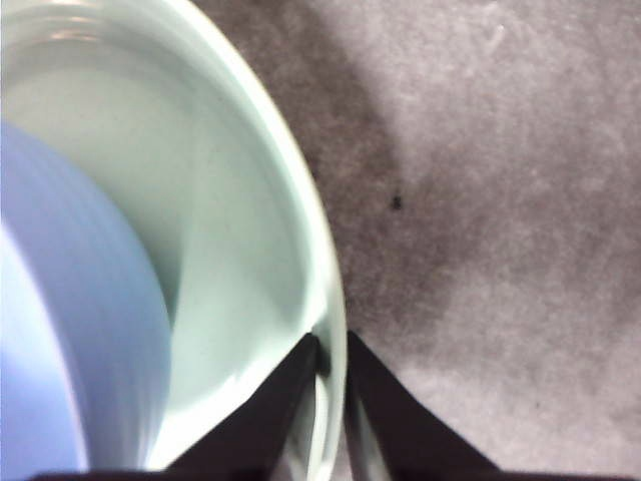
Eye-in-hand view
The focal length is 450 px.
In the real scene, point (80, 101) and point (164, 102) are separated by 1.1 inches, point to point.
Seen from the camera, point (232, 227) lies at a depth of 5.2 inches.
The z-distance from the camera to point (499, 42) is 4.0 inches.
